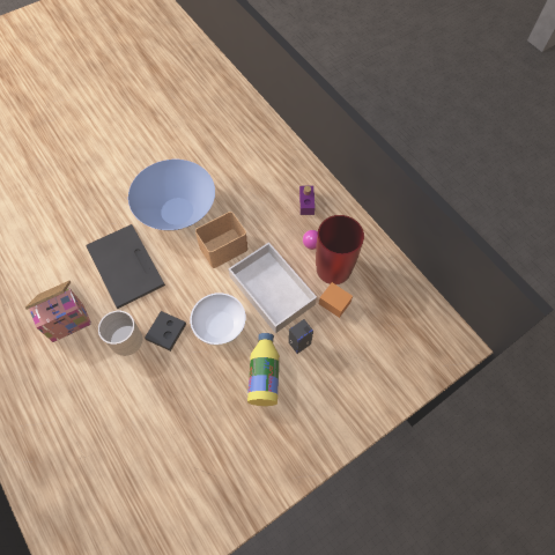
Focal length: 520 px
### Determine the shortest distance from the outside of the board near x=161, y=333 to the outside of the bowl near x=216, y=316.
1.9 cm.

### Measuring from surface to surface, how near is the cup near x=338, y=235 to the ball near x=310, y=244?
1.4 cm.

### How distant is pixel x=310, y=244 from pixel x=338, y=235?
6.9 cm.

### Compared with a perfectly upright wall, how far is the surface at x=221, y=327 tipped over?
90°.

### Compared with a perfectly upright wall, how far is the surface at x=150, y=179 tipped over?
37°.

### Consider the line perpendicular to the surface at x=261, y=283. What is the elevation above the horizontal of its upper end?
90°.

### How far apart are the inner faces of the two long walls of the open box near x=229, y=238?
6.3 cm.

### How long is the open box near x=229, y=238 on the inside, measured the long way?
8.7 cm.

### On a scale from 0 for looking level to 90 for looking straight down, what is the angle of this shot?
63°.

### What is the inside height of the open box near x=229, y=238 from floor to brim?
6.8 cm.

